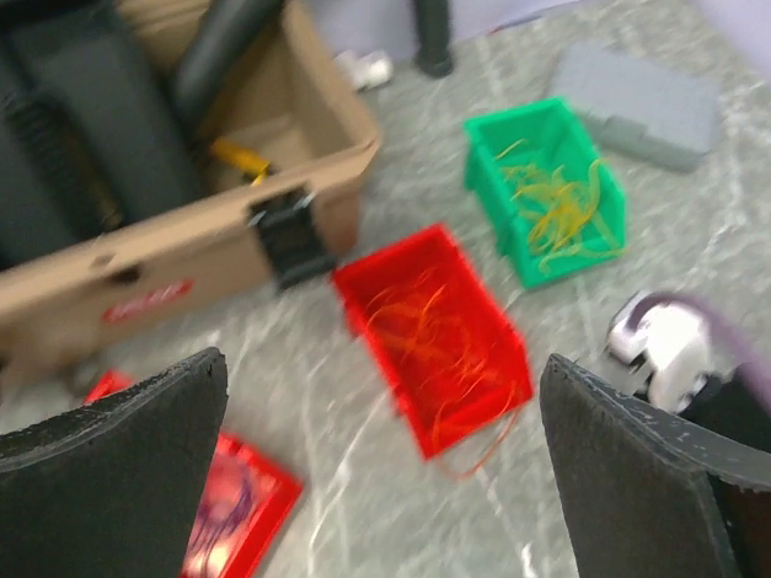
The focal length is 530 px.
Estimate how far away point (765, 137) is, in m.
0.675
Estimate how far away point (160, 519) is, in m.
0.107
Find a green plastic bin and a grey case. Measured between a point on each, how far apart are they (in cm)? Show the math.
Green plastic bin: at (542, 123), depth ≈ 59.2 cm
Grey case: at (643, 105), depth ≈ 62.1 cm
Gap across the image ≈ 13.1 cm
Depth gap = 62.1 − 59.2 = 2.9 cm
Straight-line distance = √(gap across the image² + depth gap²) = √(13.1² + 2.9²) = 13.4 cm
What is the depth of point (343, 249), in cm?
55.9
